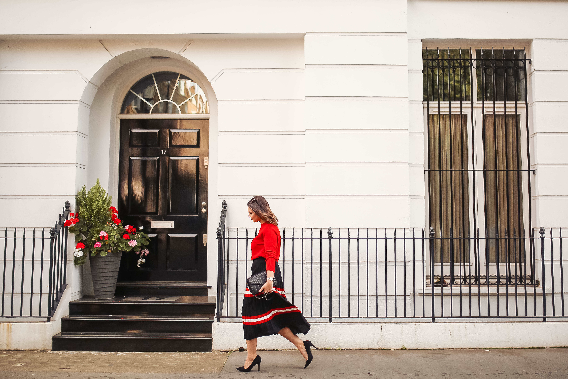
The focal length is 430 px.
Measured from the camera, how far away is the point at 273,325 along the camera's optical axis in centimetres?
391

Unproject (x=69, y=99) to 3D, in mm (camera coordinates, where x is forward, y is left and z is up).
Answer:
(5586, 2817, 1186)

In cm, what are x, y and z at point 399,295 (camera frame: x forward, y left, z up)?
(518, -141, -129)

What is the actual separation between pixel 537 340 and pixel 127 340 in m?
4.62

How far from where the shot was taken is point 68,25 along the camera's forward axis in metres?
5.46

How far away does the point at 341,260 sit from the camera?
5.28 m

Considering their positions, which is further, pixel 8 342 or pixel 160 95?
pixel 160 95

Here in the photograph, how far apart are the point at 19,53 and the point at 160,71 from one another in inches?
70.7

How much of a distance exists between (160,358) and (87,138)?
3.14m

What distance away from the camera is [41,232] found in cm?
541

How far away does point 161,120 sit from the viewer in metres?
6.20

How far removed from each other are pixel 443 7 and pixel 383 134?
6.56ft

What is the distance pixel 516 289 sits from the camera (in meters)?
5.10

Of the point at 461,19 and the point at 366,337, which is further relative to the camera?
the point at 461,19

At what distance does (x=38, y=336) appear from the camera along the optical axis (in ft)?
15.9

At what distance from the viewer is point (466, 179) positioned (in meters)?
5.79

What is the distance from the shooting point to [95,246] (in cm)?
523

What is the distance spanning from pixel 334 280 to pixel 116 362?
2594 mm

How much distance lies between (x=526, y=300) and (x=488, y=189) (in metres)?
1.55

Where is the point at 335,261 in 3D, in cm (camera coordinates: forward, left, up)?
(527, -63, -89)
